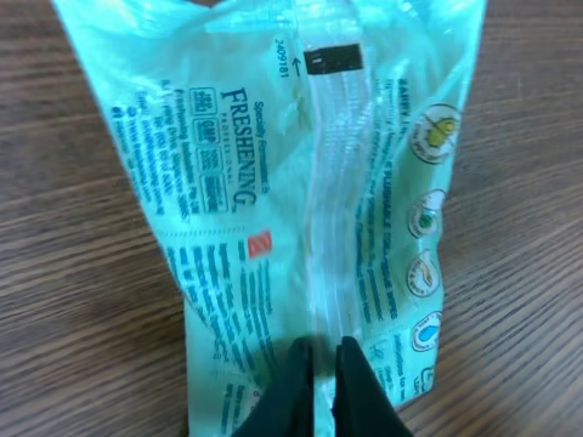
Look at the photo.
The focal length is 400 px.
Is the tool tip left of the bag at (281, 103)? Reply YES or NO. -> NO
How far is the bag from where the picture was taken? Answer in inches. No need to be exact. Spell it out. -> Four inches
